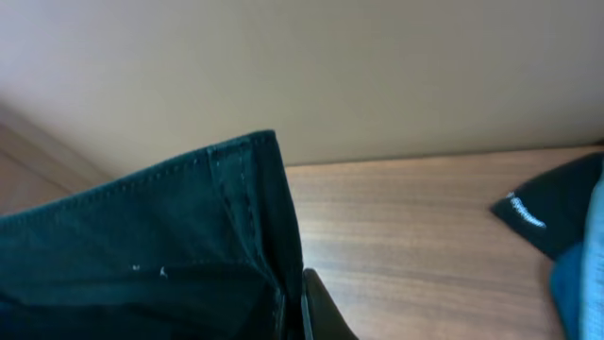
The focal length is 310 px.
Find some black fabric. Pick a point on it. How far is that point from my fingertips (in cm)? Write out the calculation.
Where the fingertips would meet: pixel (298, 281), depth ≈ 9.5 cm
Black fabric: pixel (554, 195), depth ≈ 44.5 cm
Forward = object depth - fingertip depth = 44.5 - 9.5 = 35.0 cm
Right of the fingertips ≈ 37.6 cm
Down from the fingertips ≈ 0.3 cm
Total distance = sqrt(forward^2 + right^2 + down^2) = sqrt(35.0^2 + 37.6^2 + 0.3^2) = 51.4 cm
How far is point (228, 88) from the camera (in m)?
0.543
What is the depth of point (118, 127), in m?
0.738
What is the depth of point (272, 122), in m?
0.600
